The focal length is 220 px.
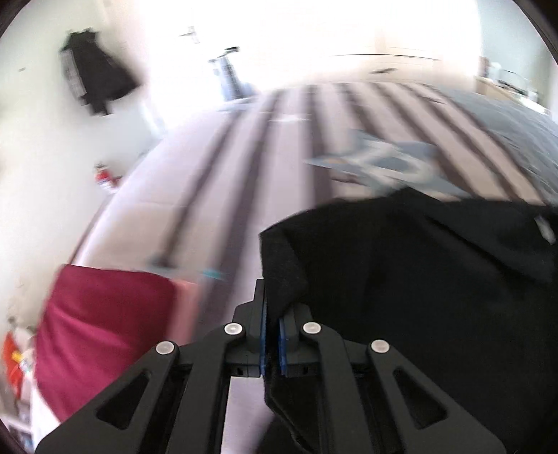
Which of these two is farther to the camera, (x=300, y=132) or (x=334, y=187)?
(x=300, y=132)

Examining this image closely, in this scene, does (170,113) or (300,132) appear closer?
(300,132)

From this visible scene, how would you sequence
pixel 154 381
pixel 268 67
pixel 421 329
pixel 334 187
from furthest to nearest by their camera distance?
pixel 268 67, pixel 334 187, pixel 421 329, pixel 154 381

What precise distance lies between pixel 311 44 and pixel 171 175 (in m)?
1.082

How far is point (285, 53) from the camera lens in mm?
935

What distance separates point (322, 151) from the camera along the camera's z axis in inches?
12.95

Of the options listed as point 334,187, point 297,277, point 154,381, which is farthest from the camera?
point 334,187

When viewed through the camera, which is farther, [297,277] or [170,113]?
[170,113]

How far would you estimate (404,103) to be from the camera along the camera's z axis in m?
0.404

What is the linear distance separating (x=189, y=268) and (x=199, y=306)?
0.054m

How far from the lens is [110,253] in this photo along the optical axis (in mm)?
297

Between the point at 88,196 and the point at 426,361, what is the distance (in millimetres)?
1965

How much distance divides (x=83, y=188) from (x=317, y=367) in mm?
1895

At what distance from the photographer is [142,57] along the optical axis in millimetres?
1244

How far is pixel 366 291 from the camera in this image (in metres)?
0.173

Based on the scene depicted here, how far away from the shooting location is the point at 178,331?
0.177 meters

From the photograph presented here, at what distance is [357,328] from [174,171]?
42.8 cm

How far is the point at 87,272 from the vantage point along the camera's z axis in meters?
0.201

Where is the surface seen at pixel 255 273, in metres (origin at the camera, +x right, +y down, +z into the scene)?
(-0.023, 0.046, 0.217)

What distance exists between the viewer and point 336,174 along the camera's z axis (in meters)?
0.287

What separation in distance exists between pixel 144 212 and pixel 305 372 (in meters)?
0.382

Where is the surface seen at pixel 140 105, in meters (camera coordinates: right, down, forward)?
(-1.377, -1.220, 1.627)

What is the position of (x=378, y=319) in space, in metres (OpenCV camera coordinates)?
(0.082, 0.076, 0.156)
